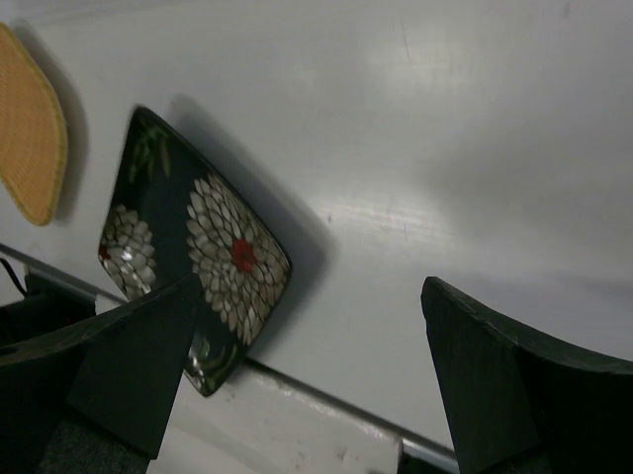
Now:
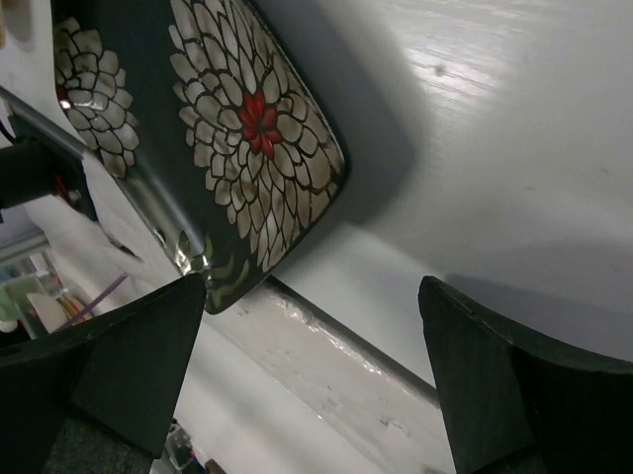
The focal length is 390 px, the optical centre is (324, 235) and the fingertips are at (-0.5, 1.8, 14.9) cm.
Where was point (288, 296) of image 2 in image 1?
[264, 372]
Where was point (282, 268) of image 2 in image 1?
[259, 347]
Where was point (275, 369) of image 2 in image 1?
[255, 446]
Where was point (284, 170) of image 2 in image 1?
[258, 278]
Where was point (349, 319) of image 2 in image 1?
[308, 376]
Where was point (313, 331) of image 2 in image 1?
[284, 394]
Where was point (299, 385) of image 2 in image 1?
[276, 451]
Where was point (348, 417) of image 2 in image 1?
[315, 463]
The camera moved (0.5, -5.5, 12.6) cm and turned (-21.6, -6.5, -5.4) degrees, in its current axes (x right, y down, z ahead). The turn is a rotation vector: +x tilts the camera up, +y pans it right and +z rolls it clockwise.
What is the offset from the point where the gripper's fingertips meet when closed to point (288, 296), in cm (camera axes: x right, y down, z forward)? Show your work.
Match in image 1: (264, 372)
Lens distortion: small
With the camera's turn undone = (264, 372) rotated by (21.6, 6.5, 5.4) degrees = (306, 215)
Parallax in y = 215 − 296 = -81 px
Pixels from centre = 215 − 235 = -20 px
Depth = (focal length × move down − pixels from centre × move ahead) / parallax = (390 × (-5.5) − (-20) × 12.6) / (-81) = (-2145 − (-252)) / (-81) = -1893 / (-81) = 23.4 cm
Right of the camera = (x − centre x) × depth / focal length = (288 − 324) × 23.4 / 390 = -2.2 cm
Down from the camera = (y − centre y) × depth / focal length = (296 − 235) × 23.4 / 390 = 3.7 cm
From the fingertips = (right, down, depth) − fingertips = (-2.2, 3.7, 23.4) − (-0.5, 1.8, 14.9) = (-1.7, 1.9, 8.5) cm
Would the fingertips close on that exact spot? no
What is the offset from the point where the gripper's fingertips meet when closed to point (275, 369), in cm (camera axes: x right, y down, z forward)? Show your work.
Match in image 1: (255, 446)
Lens distortion: small
With the camera's turn undone = (255, 446) rotated by (21.6, 6.5, 5.4) degrees = (295, 276)
Parallax in y = 276 − 369 = -93 px
Pixels from centre = 276 − 235 = 41 px
Depth = (focal length × move down − pixels from centre × move ahead) / parallax = (390 × (-5.5) − 41 × 12.6) / (-93) = (-2145 − 516.6) / (-93) = -2661.6 / (-93) = 28.6 cm
Right of the camera = (x − centre x) × depth / focal length = (275 − 324) × 28.6 / 390 = -3.6 cm
Down from the camera = (y − centre y) × depth / focal length = (369 − 235) × 28.6 / 390 = 9.8 cm
From the fingertips = (right, down, depth) − fingertips = (-3.6, 9.8, 28.6) − (-0.5, 1.8, 14.9) = (-3.1, 8.0, 13.7) cm
Would the fingertips close on that exact spot? no
